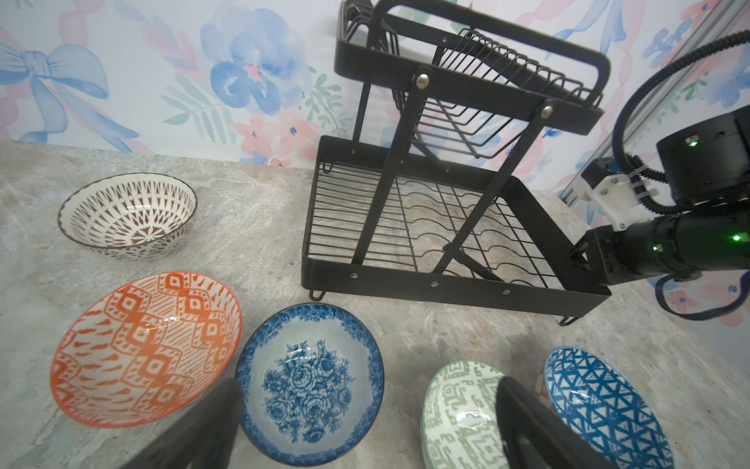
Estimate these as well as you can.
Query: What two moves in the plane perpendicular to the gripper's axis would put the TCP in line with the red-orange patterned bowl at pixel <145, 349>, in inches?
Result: Move the gripper 7.8in to the left and 3.9in down.
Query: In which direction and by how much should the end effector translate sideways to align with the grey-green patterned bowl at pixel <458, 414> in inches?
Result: 3.6in to the right, approximately.
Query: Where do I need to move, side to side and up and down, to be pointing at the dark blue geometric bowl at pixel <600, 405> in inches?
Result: Slide 10.3in to the right and 7.7in down.
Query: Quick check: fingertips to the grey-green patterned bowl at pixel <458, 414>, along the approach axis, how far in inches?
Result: 3.9in along the approach axis.
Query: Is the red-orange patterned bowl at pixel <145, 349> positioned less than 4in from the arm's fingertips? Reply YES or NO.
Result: NO.
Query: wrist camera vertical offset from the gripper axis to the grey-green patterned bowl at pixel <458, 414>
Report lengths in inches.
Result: It's 6.9in down.
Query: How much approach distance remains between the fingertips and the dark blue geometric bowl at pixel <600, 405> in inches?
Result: Approx. 4.7in.
